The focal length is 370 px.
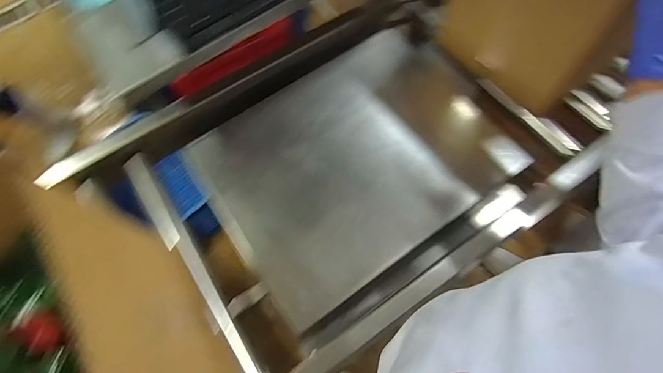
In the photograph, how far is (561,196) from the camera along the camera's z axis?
1.994ft

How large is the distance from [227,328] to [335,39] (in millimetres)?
616

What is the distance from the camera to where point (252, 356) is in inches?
22.80

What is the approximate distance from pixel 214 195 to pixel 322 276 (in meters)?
0.245

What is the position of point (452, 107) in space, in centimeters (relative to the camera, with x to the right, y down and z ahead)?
(25.9, -16.8, 78.2)

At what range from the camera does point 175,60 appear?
557 mm

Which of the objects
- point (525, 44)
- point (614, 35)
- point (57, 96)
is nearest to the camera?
point (614, 35)

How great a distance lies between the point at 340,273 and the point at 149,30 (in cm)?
49.0

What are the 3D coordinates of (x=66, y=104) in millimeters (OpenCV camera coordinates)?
(-1140, -352, 1579)

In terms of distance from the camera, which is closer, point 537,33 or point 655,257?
point 655,257

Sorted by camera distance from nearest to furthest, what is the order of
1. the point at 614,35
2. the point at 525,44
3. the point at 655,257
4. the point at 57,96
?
the point at 655,257 < the point at 614,35 < the point at 525,44 < the point at 57,96

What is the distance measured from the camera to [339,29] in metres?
0.782

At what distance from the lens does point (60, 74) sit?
4.951 ft

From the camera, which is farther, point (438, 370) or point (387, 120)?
point (387, 120)

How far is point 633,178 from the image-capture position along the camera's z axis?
1.258 feet

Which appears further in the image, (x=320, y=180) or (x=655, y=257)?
(x=320, y=180)

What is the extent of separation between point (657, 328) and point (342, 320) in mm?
530

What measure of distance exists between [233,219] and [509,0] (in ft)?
2.049

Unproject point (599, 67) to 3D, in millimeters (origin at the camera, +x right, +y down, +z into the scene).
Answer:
(524, -233, 718)

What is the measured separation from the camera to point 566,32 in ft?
2.054

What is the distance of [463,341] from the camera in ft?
0.898

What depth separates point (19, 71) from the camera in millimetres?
1426

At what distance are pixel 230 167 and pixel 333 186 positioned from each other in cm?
19.8
